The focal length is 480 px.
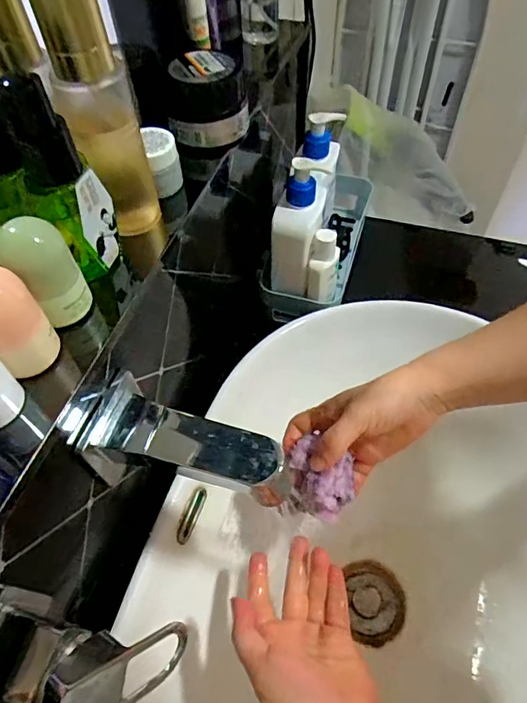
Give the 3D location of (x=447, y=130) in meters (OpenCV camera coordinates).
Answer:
(0.507, -0.603, 1.343)

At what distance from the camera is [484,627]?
45.8cm

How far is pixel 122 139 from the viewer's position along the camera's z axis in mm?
303

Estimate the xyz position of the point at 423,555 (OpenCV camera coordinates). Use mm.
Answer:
(174, 222, 511)

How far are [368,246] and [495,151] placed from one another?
1.096m

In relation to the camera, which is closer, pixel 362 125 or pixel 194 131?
pixel 194 131

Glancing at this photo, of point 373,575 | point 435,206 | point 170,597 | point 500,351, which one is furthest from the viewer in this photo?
point 435,206

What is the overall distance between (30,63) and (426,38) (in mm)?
1202

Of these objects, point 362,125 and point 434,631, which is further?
point 362,125

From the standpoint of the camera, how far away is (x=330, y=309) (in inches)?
21.25

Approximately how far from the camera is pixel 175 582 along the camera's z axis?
0.416 meters

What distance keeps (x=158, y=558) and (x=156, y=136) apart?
1.128 feet

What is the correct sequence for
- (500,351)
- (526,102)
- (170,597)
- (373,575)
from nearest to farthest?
(500,351), (170,597), (373,575), (526,102)

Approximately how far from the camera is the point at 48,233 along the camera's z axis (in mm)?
268

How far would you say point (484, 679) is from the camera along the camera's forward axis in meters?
0.434

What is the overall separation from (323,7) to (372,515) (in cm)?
112.8

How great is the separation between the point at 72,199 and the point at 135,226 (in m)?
0.073

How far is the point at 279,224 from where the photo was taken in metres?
0.522

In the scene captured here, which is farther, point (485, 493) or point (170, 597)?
point (485, 493)

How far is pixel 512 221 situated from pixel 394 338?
147.5 centimetres

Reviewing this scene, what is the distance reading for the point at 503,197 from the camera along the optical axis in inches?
66.52

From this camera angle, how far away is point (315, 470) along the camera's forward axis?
391 mm

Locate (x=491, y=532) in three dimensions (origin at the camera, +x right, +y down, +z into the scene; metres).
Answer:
(0.241, 0.192, 0.499)
